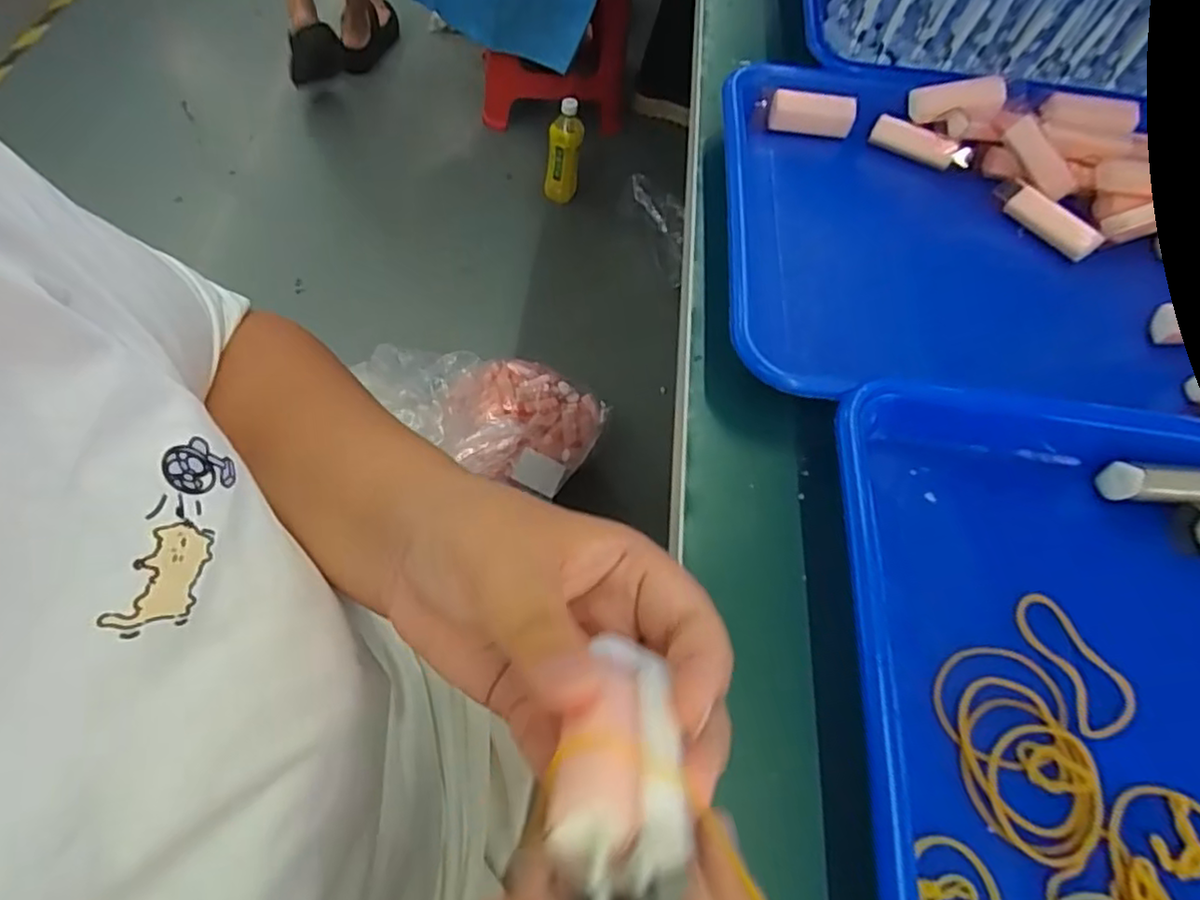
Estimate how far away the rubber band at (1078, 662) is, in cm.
25.1
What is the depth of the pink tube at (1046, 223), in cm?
37.0
